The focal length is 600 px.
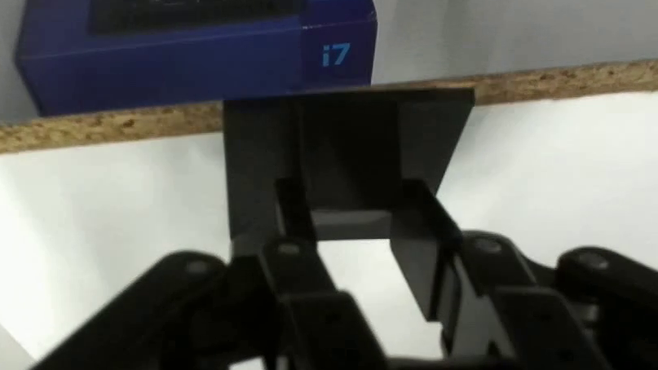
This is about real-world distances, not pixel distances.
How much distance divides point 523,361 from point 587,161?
12.1 cm

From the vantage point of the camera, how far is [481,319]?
111 millimetres

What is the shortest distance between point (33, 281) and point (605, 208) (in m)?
0.203

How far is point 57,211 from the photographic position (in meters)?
0.183

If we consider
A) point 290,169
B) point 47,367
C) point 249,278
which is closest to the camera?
point 47,367

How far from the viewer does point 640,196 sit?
0.690 ft

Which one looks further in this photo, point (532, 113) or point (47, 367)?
point (532, 113)

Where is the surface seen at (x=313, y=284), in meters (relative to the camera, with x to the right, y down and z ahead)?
(-0.003, 0.018, 0.110)

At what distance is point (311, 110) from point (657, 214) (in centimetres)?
13.5

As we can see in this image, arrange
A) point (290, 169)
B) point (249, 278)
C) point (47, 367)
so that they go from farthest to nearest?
point (290, 169) → point (249, 278) → point (47, 367)

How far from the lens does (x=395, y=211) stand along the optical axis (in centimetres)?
16.3

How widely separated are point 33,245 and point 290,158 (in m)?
0.100

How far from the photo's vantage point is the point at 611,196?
209 mm

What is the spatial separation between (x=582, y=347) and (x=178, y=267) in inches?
2.79

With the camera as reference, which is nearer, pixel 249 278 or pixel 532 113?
pixel 249 278

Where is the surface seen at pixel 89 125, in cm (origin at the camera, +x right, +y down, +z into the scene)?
(-6.9, -1.7, 16.7)

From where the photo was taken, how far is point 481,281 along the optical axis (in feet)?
0.385

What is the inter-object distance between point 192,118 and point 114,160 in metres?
0.027

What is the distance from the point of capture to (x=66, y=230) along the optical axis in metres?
0.190

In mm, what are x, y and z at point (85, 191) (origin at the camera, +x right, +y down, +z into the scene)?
(-75, 2, 178)

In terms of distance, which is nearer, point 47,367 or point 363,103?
point 47,367

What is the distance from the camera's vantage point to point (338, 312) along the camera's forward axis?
97 mm
